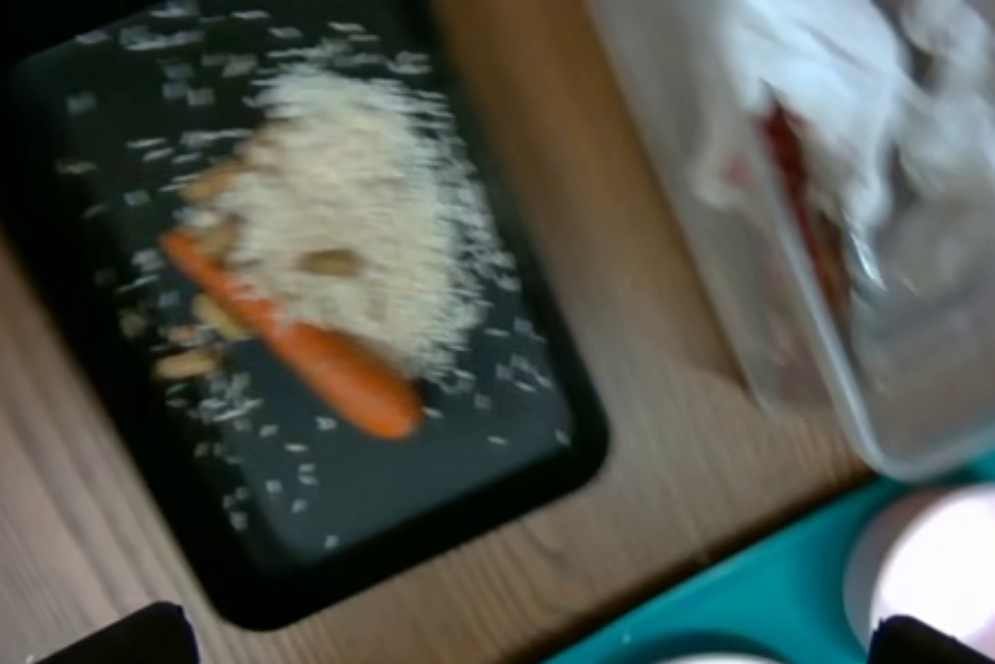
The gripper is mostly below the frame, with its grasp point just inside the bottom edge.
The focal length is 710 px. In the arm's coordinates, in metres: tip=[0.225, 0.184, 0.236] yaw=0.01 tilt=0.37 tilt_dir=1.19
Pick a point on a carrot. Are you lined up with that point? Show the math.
Carrot: pixel (360, 384)
Going straight down, the gripper lands at: (456, 405)
Gap right in the picture: about -0.042 m
Gap up in the picture: about 0.012 m
Picture right, in the arm's axes = (cos(yaw), sin(yaw)) = (cos(0.01), sin(0.01)) = (1.000, 0.010)
Picture up, in the arm's axes = (-sin(yaw), cos(yaw)) = (-0.010, 1.000)
Move = gap right * picture right + gap up * picture up = -0.042 * (1.000, 0.010) + 0.012 * (-0.010, 1.000) = (-0.042, 0.012) m
Target = tip + move = (0.225, 0.184) + (-0.042, 0.012) = (0.183, 0.196) m
Length of the move = sqrt((-0.042)^2 + 0.012^2) = 0.044 m
Lined up (within 0.02 m)? 0.044 >= 0.02, so no
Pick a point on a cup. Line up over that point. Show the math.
Cup: pixel (974, 558)
Going straight down, the gripper lands at: (456, 405)
Gap right in the picture: about 0.271 m
Gap up in the picture: about -0.081 m
Picture right, in the arm's axes = (cos(yaw), sin(yaw)) = (cos(0.01), sin(0.01)) = (1.000, 0.010)
Picture up, in the arm's axes = (-sin(yaw), cos(yaw)) = (-0.010, 1.000)
Move = gap right * picture right + gap up * picture up = 0.271 * (1.000, 0.010) + (-0.081) * (-0.010, 1.000) = (0.272, -0.078) m
Target = tip + move = (0.225, 0.184) + (0.272, -0.078) = (0.497, 0.106) m
Length of the move = sqrt(0.272^2 + (-0.078)^2) = 0.283 m
Lined up already (within 0.02 m)? 0.283 >= 0.02, so no
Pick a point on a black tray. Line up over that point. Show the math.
Black tray: pixel (44, 94)
Going straight down, the gripper lands at: (456, 405)
Gap right in the picture: about -0.172 m
Gap up in the picture: about 0.133 m
Picture right, in the arm's axes = (cos(yaw), sin(yaw)) = (cos(0.01), sin(0.01)) = (1.000, 0.010)
Picture up, in the arm's axes = (-sin(yaw), cos(yaw)) = (-0.010, 1.000)
Move = gap right * picture right + gap up * picture up = -0.172 * (1.000, 0.010) + 0.133 * (-0.010, 1.000) = (-0.173, 0.131) m
Target = tip + move = (0.225, 0.184) + (-0.173, 0.131) = (0.052, 0.315) m
Length of the move = sqrt((-0.173)^2 + 0.131^2) = 0.217 m
Lined up already (within 0.02 m)? 0.217 >= 0.02, so no
